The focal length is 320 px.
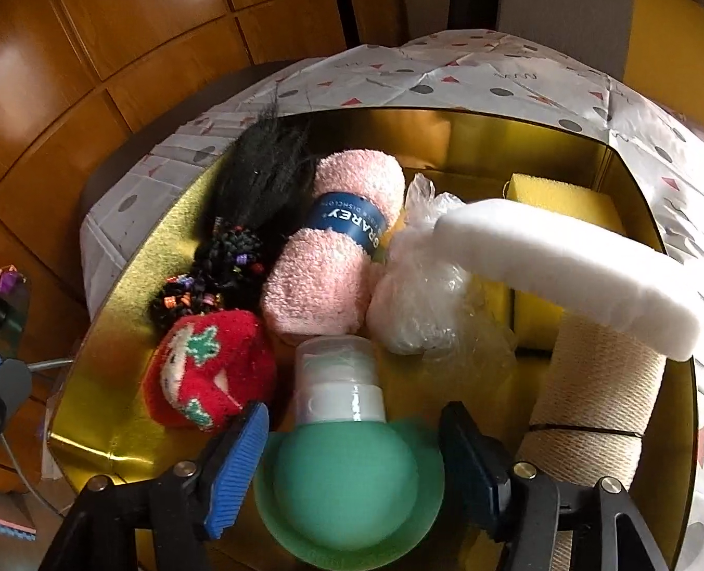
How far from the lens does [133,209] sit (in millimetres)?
306

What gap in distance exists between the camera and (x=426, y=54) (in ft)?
1.458

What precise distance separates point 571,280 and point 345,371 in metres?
0.082

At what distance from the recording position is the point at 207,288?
0.163m

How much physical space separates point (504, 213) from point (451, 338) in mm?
51

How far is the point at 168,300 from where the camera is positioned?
16.0 centimetres

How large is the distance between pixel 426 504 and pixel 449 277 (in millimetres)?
87

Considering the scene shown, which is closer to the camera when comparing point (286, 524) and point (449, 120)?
point (286, 524)

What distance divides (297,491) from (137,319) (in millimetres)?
143

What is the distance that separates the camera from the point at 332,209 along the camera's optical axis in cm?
15.5

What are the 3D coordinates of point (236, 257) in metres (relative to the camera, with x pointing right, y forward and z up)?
(-0.064, 0.171, 0.016)

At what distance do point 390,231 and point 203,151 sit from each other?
0.298 metres

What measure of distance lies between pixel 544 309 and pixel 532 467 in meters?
0.075

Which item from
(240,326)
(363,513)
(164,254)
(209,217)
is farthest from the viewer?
(209,217)

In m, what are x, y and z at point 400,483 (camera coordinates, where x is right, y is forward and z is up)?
(0.017, 0.092, -0.066)

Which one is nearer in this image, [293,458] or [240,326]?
[293,458]

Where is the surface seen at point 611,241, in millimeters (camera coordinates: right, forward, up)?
(84, 78, 17)

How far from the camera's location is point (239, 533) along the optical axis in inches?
4.18

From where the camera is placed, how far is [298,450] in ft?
0.318

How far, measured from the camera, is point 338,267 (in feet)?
0.459

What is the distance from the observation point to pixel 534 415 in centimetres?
8.9

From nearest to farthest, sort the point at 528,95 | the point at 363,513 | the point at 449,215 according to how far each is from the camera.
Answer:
the point at 363,513 < the point at 449,215 < the point at 528,95

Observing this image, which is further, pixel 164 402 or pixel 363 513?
pixel 164 402
